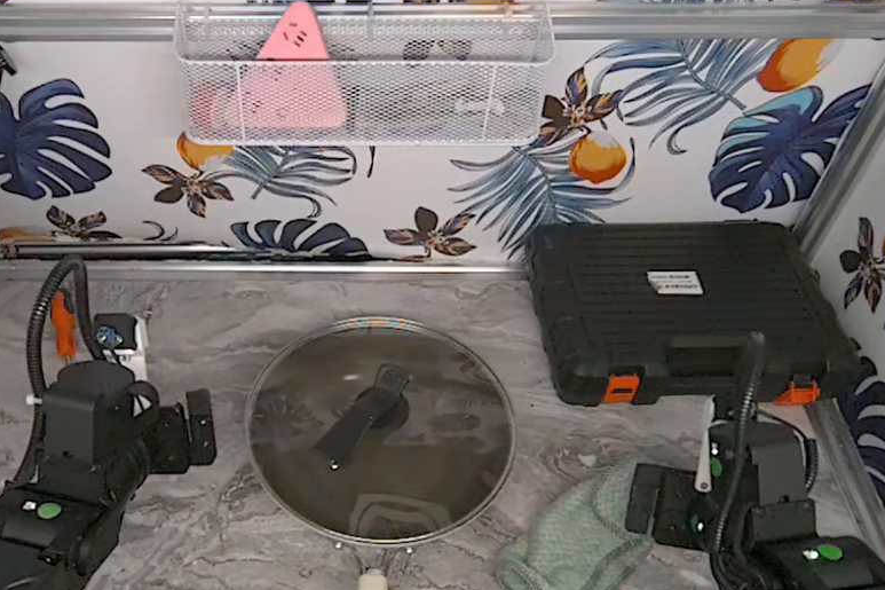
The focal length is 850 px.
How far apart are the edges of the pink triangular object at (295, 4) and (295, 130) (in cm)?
13.1
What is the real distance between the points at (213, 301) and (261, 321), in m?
0.077
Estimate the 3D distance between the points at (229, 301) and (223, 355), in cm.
10.1
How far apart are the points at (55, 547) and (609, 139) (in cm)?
86.1
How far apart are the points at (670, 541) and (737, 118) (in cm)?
58.9
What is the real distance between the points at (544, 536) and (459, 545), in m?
0.095
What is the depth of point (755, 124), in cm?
107.7
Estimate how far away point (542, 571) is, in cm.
92.8
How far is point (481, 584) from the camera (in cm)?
94.1
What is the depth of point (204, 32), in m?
0.946
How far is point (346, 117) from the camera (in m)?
0.917
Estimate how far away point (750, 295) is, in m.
1.118
